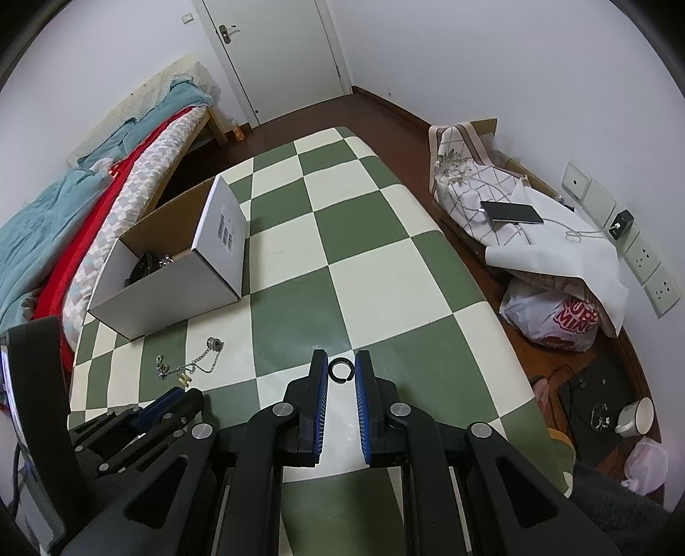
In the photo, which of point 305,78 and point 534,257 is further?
point 305,78

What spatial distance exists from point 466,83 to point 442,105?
231 mm

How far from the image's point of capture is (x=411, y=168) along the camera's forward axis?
0.99 metres

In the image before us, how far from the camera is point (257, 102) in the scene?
1.66 meters

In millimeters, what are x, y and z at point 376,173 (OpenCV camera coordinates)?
(40, -135, 281)

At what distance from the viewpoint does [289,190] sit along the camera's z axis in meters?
0.30

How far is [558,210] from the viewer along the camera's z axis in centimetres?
45.0

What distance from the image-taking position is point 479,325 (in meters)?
0.16

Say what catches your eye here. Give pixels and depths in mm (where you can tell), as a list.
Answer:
- door (274, 56)
- box (171, 291): 192 mm
- phone (511, 212): 489 mm
- necklace (192, 364)
- plastic bag (556, 324): 402 mm

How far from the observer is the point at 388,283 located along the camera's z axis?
19.6 centimetres

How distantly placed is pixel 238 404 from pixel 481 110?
100.2cm

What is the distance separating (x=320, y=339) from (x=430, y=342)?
0.08 metres

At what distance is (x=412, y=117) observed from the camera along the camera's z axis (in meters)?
1.15

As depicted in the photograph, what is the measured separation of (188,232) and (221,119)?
82.39 inches

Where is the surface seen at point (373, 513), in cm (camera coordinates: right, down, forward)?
(1.9, 13.0, 11.2)

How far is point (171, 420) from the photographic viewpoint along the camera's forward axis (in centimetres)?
12.6

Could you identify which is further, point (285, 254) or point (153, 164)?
point (153, 164)
